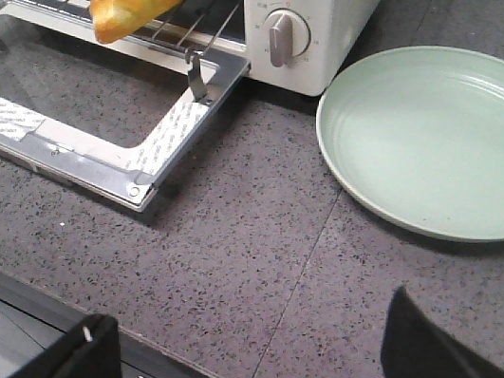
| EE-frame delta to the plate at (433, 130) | 15 cm to the right, 0 cm up, 28 cm forward |
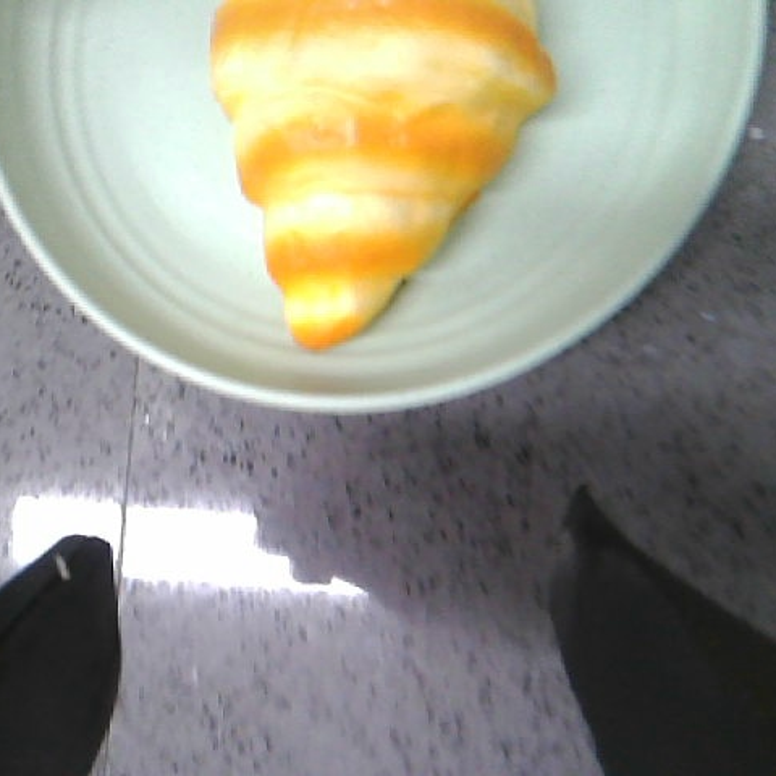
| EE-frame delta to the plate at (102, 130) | 6 cm to the left, 5 cm up, 14 cm forward |
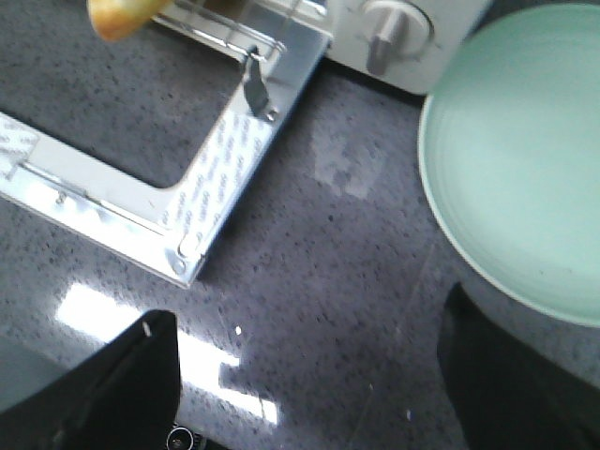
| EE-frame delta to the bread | 9 cm to the left, 8 cm up, 13 cm forward |
